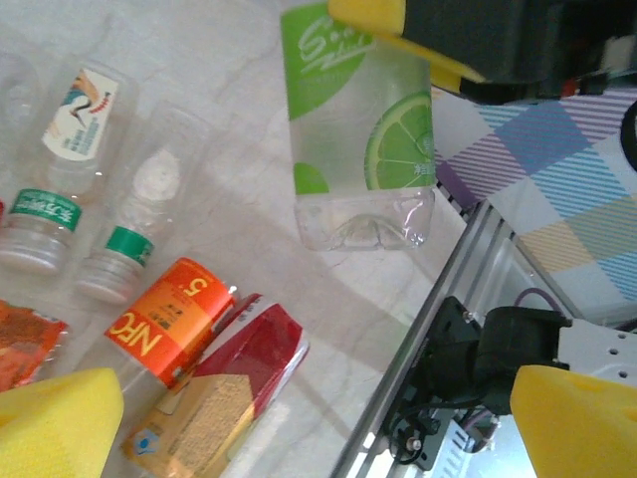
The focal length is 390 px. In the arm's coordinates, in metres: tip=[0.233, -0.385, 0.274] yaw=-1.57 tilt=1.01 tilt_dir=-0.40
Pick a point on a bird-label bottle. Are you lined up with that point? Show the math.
Bird-label bottle: at (70, 149)
Spot straight below the gripper: (145, 412)
Error right in the picture ≈ -0.082 m
Error up in the picture ≈ 0.165 m
Picture right, in the arm's axes = (cos(yaw), sin(yaw)) = (cos(-1.57), sin(-1.57)) = (0.001, -1.000)
Picture up, in the arm's axes = (-sin(yaw), cos(yaw)) = (1.000, 0.001)
Move = error right × picture right + error up × picture up = -0.082 × (0.001, -1.000) + 0.165 × (1.000, 0.001) = (0.165, 0.082) m
New position = tip + move = (0.233, -0.385) + (0.165, 0.082) = (0.398, -0.303) m
Distance to move = √(0.165² + 0.082²) = 0.184 m
Lined up (within 0.02 m)? 0.184 ≥ 0.02, so no
